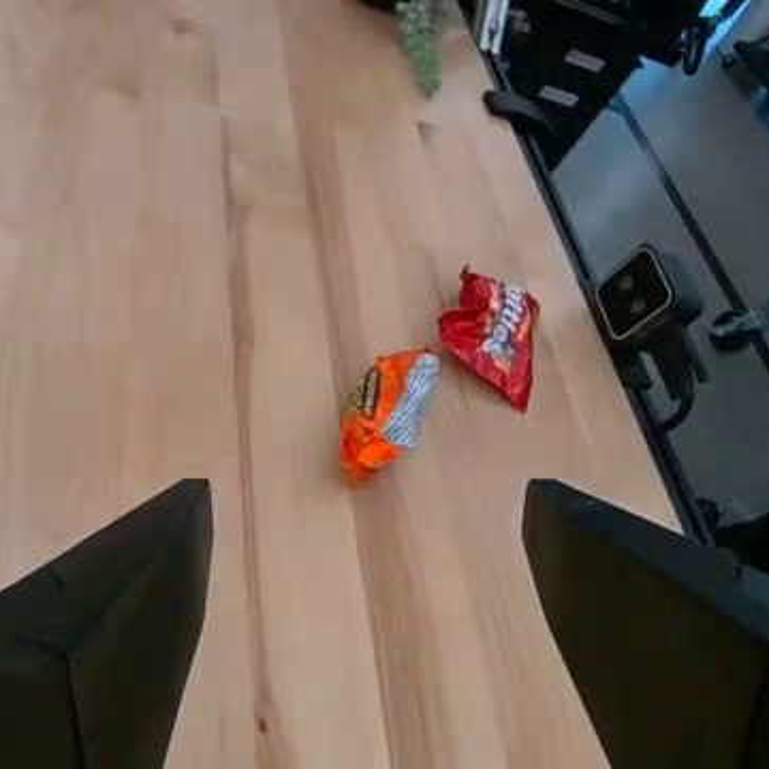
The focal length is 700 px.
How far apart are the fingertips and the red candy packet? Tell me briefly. 270 millimeters in a straight line.
